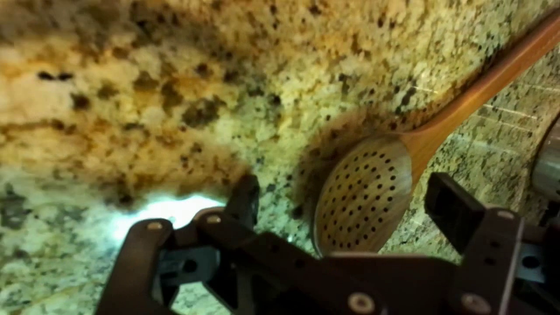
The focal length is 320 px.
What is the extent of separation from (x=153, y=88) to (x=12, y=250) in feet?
0.24

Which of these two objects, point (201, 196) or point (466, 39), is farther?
point (466, 39)

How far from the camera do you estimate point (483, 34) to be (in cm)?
20.7

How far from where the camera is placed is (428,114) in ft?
0.69

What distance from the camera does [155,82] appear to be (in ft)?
0.38

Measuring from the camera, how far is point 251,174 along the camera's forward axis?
0.15m

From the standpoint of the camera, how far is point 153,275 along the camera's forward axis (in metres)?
0.09

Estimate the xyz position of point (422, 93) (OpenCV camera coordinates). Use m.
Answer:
(0.086, -0.040, 0.198)

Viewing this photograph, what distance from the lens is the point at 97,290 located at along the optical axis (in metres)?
0.13

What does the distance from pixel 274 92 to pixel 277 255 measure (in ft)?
0.26

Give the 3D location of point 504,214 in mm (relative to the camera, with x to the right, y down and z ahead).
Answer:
(75, 19, 108)

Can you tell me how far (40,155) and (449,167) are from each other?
25.4 cm

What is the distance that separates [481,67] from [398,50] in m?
0.09

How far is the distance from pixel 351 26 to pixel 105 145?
0.12 m

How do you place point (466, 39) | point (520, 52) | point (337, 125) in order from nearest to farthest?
point (337, 125) < point (466, 39) < point (520, 52)

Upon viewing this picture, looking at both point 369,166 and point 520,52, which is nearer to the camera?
point 369,166

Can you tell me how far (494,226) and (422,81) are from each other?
0.12 metres

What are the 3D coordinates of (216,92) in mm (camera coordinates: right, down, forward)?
(-26, -26, 129)

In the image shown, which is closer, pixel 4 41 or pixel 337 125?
pixel 4 41

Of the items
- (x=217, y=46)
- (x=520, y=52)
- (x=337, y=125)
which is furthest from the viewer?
(x=520, y=52)

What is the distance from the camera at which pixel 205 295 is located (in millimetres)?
165

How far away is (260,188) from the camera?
0.521 ft

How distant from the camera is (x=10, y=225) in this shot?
10.8 cm
